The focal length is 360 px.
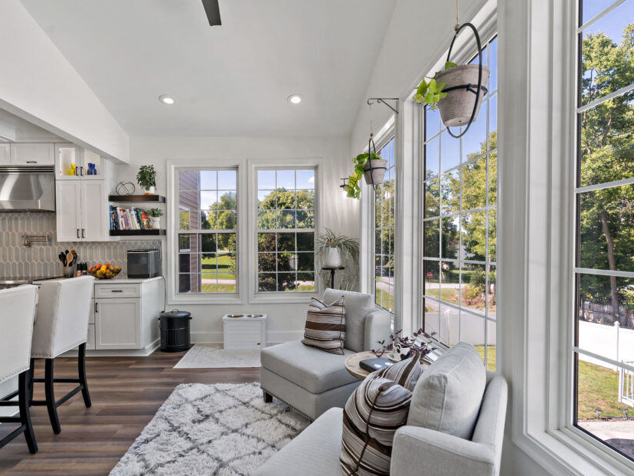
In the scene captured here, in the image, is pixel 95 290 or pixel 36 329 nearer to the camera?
pixel 36 329

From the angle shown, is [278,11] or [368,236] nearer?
[278,11]

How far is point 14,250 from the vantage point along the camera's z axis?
14.1 ft

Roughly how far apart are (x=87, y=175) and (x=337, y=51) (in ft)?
10.6

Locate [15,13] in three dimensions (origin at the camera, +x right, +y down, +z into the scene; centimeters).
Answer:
(-236, -176, 272)

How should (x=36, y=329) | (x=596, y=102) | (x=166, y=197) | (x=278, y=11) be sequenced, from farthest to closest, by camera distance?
(x=166, y=197) > (x=278, y=11) > (x=36, y=329) > (x=596, y=102)

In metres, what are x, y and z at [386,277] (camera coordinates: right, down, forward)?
(0.66, 0.38, 3.58)

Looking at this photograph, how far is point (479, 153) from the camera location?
1956mm

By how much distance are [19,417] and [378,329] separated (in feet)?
8.46

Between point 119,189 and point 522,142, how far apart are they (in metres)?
4.62

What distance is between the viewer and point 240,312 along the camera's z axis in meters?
4.74

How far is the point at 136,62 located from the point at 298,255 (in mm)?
2897

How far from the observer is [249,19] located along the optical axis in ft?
10.4

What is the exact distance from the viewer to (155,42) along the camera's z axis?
3.35 meters

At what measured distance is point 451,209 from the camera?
2239 millimetres

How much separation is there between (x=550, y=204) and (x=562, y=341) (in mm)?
497

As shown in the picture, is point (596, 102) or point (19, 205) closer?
point (596, 102)

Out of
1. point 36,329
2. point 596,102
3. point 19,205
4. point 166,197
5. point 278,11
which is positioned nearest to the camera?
point 596,102

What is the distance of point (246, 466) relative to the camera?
205 cm

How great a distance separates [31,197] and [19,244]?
2.90ft

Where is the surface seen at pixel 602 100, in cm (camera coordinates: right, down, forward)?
(90, -43, 124)

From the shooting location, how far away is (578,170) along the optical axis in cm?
135

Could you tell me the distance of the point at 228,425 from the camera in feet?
8.25
